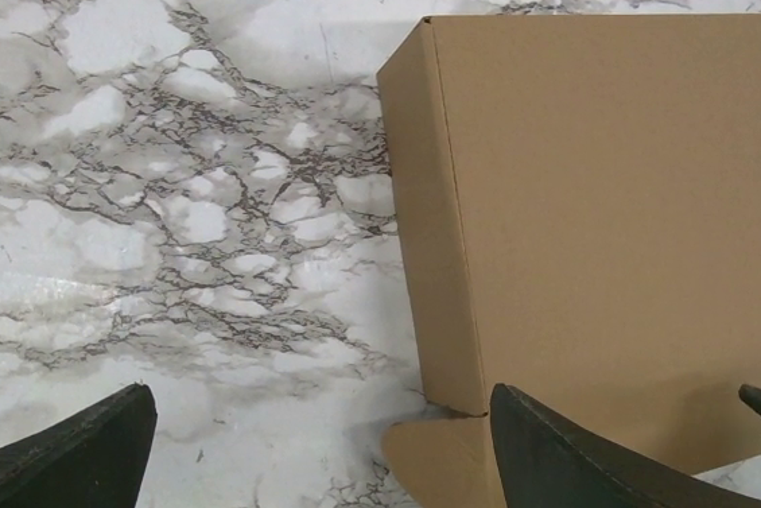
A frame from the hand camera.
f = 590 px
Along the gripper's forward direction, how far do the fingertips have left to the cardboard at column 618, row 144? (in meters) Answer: About 0.170 meters
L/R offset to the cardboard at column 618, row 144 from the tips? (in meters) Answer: 0.142 meters to the right
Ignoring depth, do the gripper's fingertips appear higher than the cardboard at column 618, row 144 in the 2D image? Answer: No
